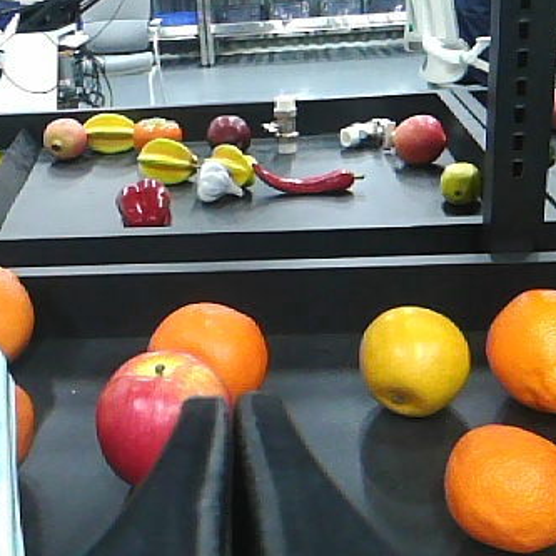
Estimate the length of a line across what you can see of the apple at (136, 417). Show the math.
Actual size ≈ 9.1 cm
Endpoints: (100, 448), (202, 363)
Apparent size = √((202 − 100)² + (448 − 363)²) = 133 px
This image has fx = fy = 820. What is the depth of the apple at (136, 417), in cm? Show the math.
Depth = focal length × actual size / apparent size = 820 × 9.1 / 133 = 56.1 cm
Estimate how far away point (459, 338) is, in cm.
64.0
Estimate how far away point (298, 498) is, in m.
0.09
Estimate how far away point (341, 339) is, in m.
0.80
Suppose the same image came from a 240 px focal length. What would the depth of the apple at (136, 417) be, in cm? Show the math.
Depth = focal length × actual size / apparent size = 240 × 9.1 / 133 = 16.4 cm
